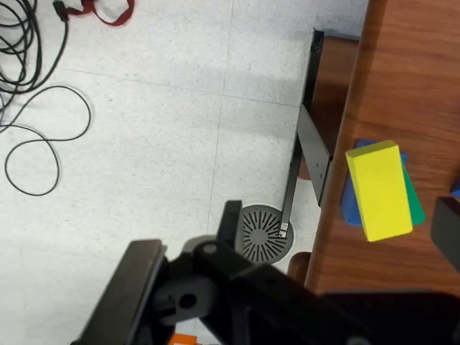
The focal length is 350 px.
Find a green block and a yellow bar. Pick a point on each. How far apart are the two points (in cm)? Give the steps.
Green block: at (417, 213), depth ≈ 23.1 cm
Yellow bar: at (374, 159), depth ≈ 20.8 cm
Offset across the image ≈ 4.9 cm
Depth offset = 23.1 - 20.8 = 2.3 cm
Distance = sqrt(offset across the image^2 + depth offset^2) = sqrt(4.9^2 + 2.3^2) = 5.4 cm
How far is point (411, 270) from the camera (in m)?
0.298
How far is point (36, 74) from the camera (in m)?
0.963
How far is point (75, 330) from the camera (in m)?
1.247
